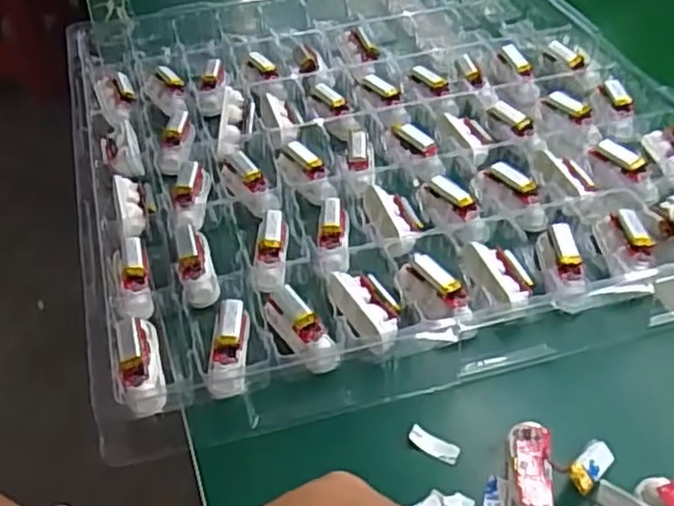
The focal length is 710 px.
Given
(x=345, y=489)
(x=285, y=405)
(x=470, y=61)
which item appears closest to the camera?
(x=345, y=489)

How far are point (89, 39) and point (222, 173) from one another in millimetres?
249

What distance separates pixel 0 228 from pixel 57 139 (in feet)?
0.889

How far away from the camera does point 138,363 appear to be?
0.387 metres

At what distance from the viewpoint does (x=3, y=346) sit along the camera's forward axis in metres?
1.544

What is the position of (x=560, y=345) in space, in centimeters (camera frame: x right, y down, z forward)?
(13.0, 5.4, 43.0)

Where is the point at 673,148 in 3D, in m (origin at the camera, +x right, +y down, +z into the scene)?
(0.242, -0.076, 0.532)

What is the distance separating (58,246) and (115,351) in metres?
1.364

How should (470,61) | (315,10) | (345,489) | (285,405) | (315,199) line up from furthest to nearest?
(315,10) → (470,61) → (315,199) → (285,405) → (345,489)

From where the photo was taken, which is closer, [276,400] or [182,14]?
[276,400]

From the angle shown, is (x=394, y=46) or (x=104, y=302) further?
(x=394, y=46)

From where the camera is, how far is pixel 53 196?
67.63 inches

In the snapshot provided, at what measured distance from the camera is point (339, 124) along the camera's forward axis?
1.862ft

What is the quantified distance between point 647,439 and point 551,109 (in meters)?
0.283

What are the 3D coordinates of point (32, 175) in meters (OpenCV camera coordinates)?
(-0.783, -0.198, 1.762)

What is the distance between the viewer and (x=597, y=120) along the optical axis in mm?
562

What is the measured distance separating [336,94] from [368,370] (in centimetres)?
26.4

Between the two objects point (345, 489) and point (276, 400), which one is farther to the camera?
point (276, 400)

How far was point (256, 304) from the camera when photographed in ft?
1.437

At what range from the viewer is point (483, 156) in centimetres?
53.4

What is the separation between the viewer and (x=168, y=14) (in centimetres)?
66.9

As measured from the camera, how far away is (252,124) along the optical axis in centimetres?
55.4

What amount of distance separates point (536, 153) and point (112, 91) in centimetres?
35.2
